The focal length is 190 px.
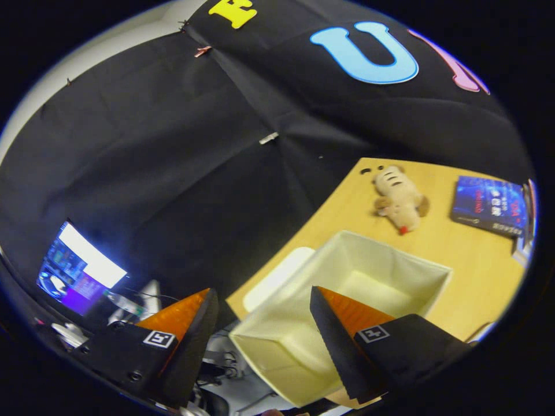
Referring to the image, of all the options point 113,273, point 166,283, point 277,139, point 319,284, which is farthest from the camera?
point 277,139

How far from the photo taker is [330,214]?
1.915 ft

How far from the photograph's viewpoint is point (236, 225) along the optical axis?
0.888m

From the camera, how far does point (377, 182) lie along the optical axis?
52.9 centimetres

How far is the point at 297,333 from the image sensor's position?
11.64 inches

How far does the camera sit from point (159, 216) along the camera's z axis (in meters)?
0.691

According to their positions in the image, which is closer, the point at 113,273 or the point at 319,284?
the point at 319,284

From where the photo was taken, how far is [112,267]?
0.422 meters

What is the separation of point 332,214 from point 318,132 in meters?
0.506

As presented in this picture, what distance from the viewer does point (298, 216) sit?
3.512ft

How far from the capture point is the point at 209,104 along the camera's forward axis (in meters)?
0.723

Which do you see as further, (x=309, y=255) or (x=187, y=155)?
(x=187, y=155)

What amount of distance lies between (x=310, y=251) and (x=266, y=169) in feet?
1.897

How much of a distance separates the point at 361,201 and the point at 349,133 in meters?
0.399

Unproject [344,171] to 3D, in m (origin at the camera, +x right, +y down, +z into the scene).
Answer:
(0.350, -0.221, 0.934)

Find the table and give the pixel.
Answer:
(473, 260)

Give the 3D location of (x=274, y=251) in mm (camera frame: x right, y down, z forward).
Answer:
(-13, 274, 1028)

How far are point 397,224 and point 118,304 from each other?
0.935m
